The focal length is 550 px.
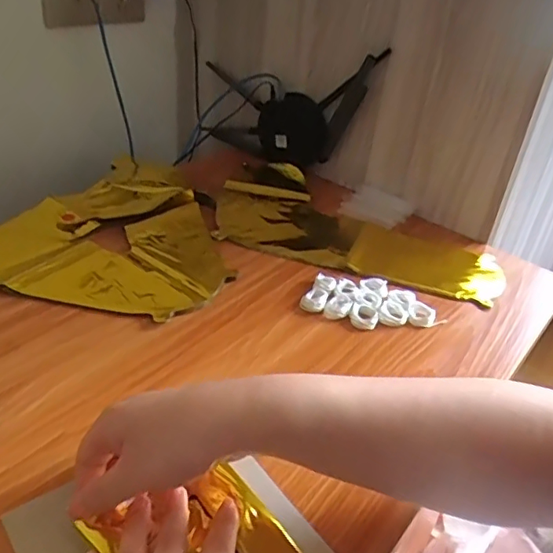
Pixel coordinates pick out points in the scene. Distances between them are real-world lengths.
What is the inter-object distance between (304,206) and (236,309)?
0.24 m

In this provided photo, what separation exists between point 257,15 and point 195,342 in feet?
1.82

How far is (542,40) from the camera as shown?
2.750 feet

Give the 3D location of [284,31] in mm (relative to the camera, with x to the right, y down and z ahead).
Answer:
(12, -359, 807)

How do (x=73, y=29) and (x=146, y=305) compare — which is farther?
(x=73, y=29)

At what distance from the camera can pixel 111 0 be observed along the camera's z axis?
0.81 meters

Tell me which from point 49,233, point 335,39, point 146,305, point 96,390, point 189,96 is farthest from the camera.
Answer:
point 189,96

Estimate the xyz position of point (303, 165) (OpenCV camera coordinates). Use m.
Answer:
(0.041, -0.170, 0.842)

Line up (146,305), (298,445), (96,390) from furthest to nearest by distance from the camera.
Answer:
(146,305) → (96,390) → (298,445)

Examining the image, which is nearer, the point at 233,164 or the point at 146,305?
the point at 146,305

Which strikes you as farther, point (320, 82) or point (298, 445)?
point (320, 82)

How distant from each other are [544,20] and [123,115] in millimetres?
628

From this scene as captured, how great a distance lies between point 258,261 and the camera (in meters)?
0.64

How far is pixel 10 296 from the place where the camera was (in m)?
0.54

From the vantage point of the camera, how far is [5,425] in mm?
416

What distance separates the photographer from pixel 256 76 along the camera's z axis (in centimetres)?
82.9

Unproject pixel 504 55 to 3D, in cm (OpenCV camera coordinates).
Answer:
(36.9, -35.8, 89.0)

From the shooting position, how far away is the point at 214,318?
546 millimetres

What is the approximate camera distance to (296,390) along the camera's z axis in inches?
12.67

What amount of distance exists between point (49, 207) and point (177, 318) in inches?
10.57

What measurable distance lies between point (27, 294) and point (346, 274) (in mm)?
336

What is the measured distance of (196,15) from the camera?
873 millimetres

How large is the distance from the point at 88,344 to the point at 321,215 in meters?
0.38
